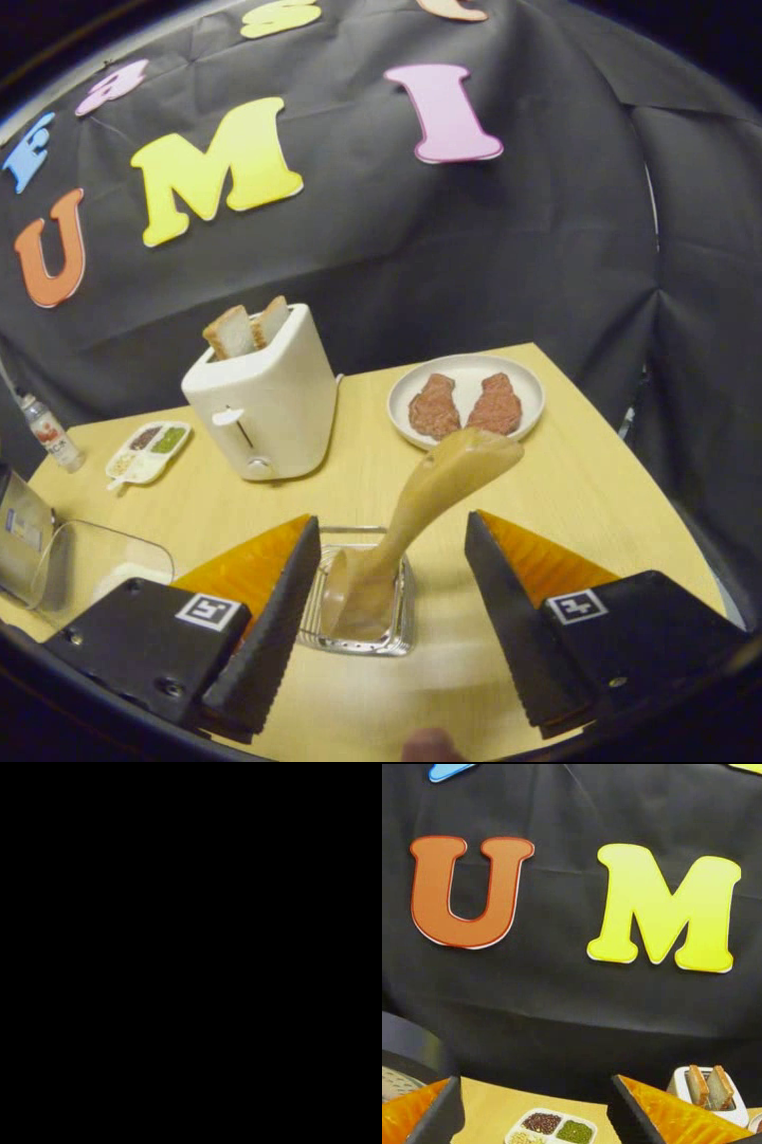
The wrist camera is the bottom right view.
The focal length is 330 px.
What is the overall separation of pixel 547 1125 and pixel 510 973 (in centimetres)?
39.1

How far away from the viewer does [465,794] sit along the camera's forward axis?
662mm

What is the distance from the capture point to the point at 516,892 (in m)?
0.70

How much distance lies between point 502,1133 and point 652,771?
937 mm

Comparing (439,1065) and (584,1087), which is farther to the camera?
(584,1087)

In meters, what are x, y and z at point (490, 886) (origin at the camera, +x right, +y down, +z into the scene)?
(-0.186, -0.176, 0.697)

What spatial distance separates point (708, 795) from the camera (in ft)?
2.03

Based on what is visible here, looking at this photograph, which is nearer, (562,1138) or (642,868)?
(562,1138)

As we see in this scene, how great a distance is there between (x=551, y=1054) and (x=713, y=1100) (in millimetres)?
402

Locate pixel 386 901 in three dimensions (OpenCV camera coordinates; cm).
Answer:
(-46.9, -15.2, 70.1)

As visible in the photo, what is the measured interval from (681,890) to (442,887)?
557 millimetres

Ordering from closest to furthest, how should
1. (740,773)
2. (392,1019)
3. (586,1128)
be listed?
(392,1019) < (586,1128) < (740,773)

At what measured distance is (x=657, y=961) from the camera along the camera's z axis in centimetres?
70.1

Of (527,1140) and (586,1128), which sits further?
(586,1128)

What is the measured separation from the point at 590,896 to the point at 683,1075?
466 mm

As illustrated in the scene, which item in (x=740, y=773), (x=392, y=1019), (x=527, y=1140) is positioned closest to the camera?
(x=392, y=1019)

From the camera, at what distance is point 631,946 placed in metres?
0.70

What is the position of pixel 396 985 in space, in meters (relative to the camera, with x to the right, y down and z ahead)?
(-0.447, 0.096, 0.723)

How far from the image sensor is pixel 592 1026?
2.330 feet

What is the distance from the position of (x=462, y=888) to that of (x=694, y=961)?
0.57 m

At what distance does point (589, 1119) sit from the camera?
0.58m

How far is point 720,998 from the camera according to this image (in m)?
0.68

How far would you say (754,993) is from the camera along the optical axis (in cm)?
65.7
